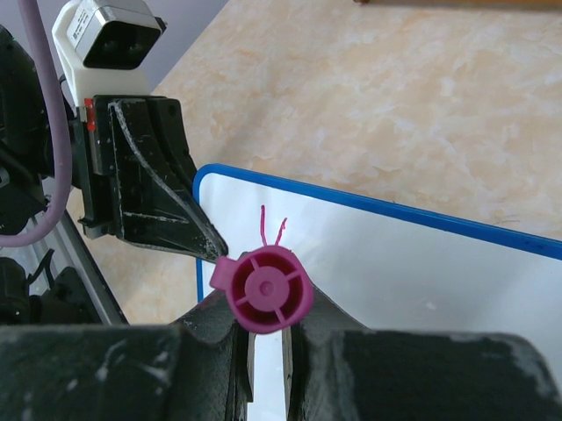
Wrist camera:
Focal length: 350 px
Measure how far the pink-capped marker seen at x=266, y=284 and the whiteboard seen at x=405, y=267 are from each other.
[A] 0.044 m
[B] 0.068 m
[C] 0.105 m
[C] 0.105 m

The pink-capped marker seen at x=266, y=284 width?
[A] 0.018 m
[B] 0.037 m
[A] 0.018 m

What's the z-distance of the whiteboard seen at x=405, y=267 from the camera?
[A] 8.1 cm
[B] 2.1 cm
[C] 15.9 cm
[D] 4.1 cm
[C] 15.9 cm

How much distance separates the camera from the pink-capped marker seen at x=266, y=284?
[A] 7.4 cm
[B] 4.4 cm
[A] 7.4 cm

